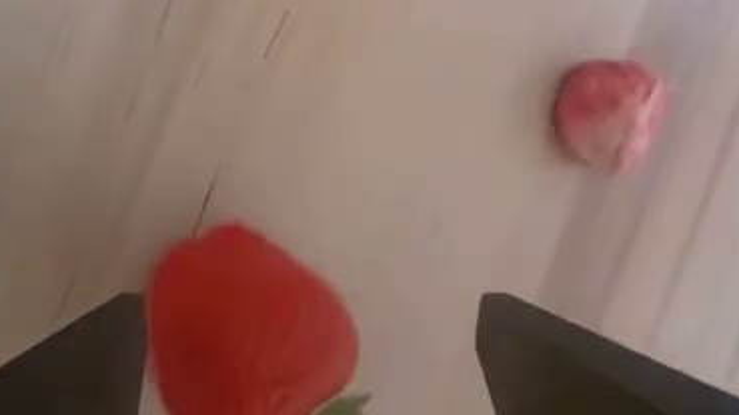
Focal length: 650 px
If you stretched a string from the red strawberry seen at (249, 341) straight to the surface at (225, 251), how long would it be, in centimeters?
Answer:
2.1 cm
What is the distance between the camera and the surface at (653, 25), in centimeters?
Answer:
19.6 cm
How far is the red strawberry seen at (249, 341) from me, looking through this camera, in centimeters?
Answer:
10.6 cm
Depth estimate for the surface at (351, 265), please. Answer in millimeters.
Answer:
151 mm
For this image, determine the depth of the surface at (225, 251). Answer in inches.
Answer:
4.7 in
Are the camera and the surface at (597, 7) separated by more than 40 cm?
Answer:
No
